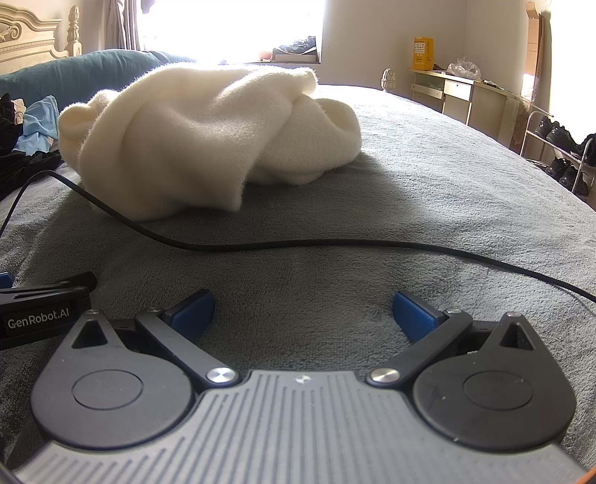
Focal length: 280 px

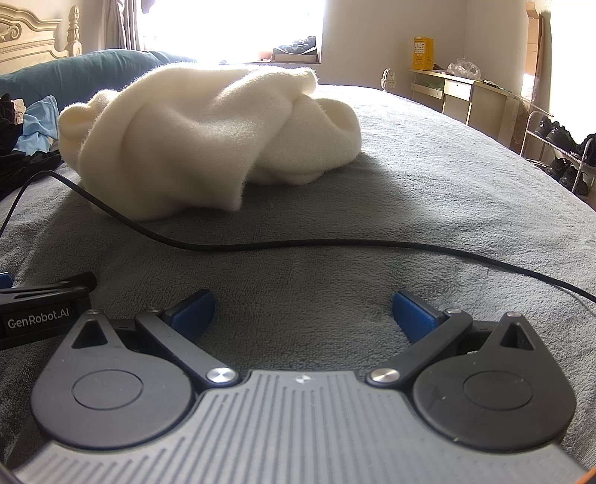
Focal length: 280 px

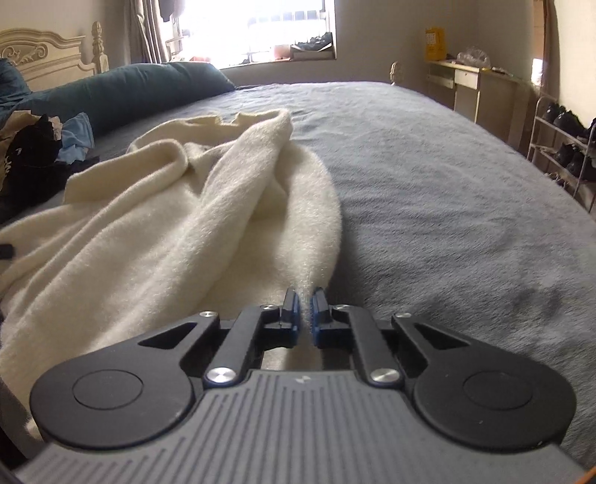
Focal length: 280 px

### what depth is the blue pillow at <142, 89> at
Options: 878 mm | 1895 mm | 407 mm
878 mm

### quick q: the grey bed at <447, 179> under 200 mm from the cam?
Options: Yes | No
No

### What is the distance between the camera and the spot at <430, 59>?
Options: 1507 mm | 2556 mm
1507 mm

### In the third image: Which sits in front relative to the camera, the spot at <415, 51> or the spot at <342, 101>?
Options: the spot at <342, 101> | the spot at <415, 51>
the spot at <342, 101>

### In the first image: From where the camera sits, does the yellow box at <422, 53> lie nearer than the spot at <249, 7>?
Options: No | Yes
Yes

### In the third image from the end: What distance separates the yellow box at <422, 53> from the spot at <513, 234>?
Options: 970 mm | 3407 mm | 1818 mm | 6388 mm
1818 mm

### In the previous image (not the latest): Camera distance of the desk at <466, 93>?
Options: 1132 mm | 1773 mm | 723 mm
1132 mm

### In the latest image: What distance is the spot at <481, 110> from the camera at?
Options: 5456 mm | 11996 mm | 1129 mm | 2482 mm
1129 mm

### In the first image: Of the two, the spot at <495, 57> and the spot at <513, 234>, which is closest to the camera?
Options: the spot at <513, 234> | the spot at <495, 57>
the spot at <513, 234>

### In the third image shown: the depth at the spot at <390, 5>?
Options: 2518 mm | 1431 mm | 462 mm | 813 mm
1431 mm

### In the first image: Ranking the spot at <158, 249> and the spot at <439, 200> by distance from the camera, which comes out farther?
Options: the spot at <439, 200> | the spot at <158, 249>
the spot at <439, 200>

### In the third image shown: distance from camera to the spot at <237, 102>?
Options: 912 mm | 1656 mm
912 mm

